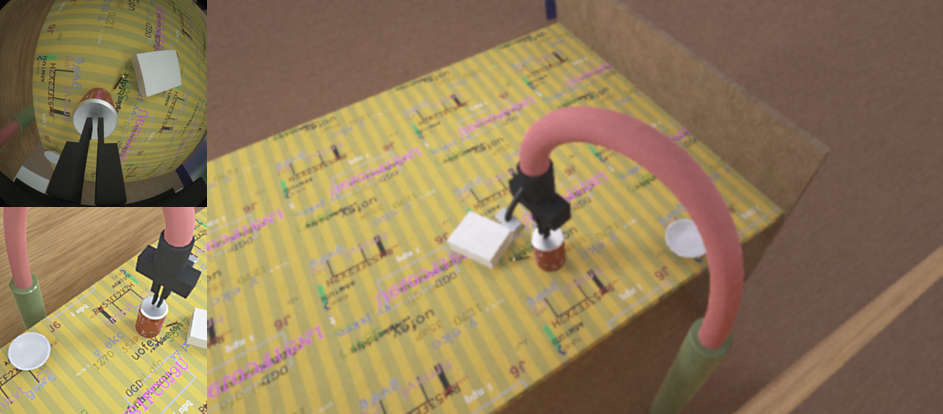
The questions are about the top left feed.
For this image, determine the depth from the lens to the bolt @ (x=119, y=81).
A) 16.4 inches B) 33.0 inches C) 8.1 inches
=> C) 8.1 inches
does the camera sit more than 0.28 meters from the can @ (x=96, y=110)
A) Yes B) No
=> B) No
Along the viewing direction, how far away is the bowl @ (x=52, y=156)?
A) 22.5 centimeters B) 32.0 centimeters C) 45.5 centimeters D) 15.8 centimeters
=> B) 32.0 centimeters
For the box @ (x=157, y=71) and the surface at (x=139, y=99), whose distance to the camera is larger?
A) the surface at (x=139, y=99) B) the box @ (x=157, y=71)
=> A) the surface at (x=139, y=99)
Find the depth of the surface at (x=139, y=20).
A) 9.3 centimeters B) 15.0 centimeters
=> B) 15.0 centimeters
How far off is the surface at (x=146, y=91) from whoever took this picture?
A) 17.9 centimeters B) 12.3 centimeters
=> A) 17.9 centimeters
